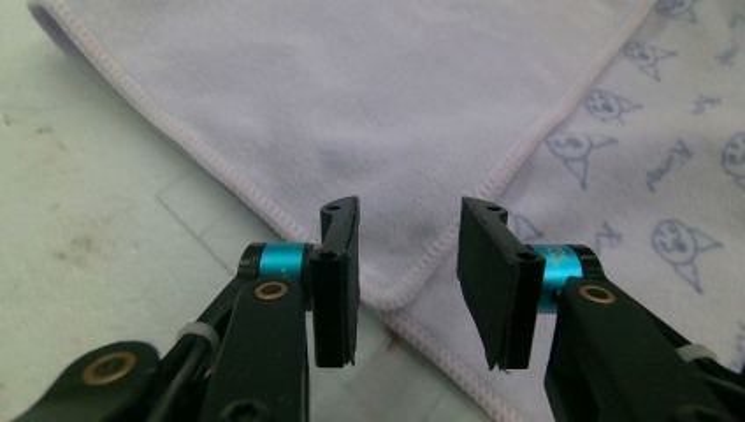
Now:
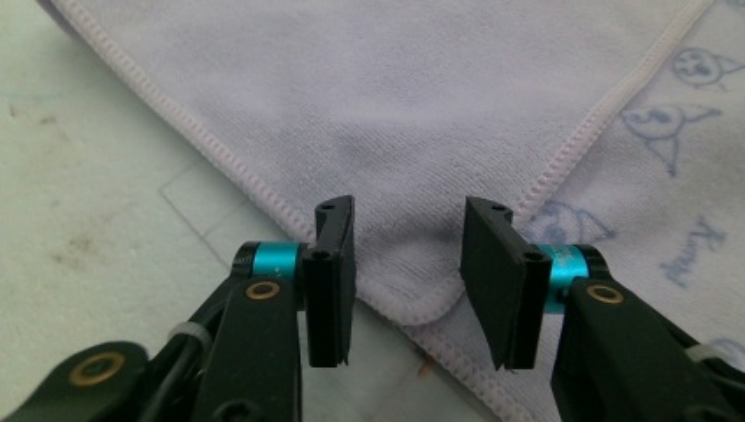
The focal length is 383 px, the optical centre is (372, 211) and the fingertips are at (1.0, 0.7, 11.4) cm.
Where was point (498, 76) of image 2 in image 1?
[451, 105]
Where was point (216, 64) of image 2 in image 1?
[209, 85]
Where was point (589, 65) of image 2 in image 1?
[522, 100]
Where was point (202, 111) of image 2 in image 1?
[198, 126]
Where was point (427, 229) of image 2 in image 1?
[395, 225]
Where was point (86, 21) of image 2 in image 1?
[90, 43]
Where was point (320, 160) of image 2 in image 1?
[304, 170]
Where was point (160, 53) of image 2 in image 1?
[157, 74]
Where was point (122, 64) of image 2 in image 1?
[122, 82]
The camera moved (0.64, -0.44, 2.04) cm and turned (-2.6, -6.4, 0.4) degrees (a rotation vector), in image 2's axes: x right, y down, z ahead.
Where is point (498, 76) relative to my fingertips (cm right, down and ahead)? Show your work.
Match in image 1: (451, 105)
Lens distortion: small
Corrected for the turn = (451, 105) rotated by (2.6, 6.4, -0.4) degrees = (497, 82)
Disparity in y = 82 - 76 = 6 px, too small to triangulate
Depth by eye ~ 13.8 cm
Right of the camera = (x - centre x) * depth / focal length = (498 - 372) * 13.8 / 383 = 4.5 cm
Down from the camera = (y - centre y) * depth / focal length = (76 - 211) * 13.8 / 383 = -4.9 cm
Offset = (right, down, depth) - fingertips = (4.5, -4.9, 13.8) - (1.0, 0.7, 11.4) = (3.5, -5.6, 2.4) cm
Is that point where the fingertips would close? no
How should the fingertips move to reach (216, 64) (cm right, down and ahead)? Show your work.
Match in image 1: (209, 85)
Lens distortion: small
Corrected for the turn = (209, 85) rotated by (2.6, 6.4, -0.4) degrees = (254, 72)
Disparity in x = 254 - 216 = 38 px
Pixels from centre = 254 - 372 = -118 px
Depth = (focal length * move right - pixels from centre * move ahead) / disparity = (383 * 0.64 - (-118) * 2.04) / 38 = (245.12 - (-240.72)) / 38 = 485.84 / 38 = 12.8 cm
Right of the camera = (x - centre x) * depth / focal length = (216 - 372) * 12.8 / 383 = -5.2 cm
Down from the camera = (y - centre y) * depth / focal length = (64 - 211) * 12.8 / 383 = -4.9 cm
Offset = (right, down, depth) - fingertips = (-5.2, -4.9, 12.8) - (1.0, 0.7, 11.4) = (-6.2, -5.6, 1.4) cm
Is that point where the fingertips would close? no
